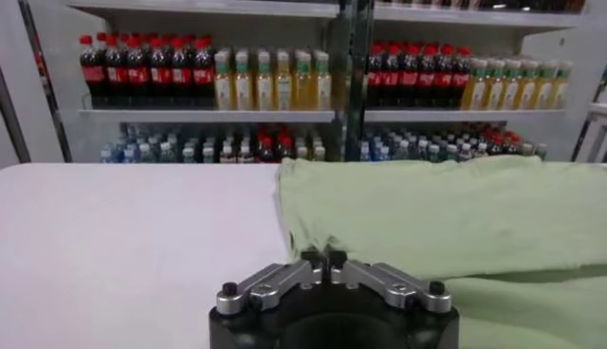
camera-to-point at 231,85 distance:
112 centimetres
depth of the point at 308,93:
116 centimetres
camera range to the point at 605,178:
45 centimetres
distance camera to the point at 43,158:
171 centimetres
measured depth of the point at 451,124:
150 centimetres
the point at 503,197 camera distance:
40 centimetres
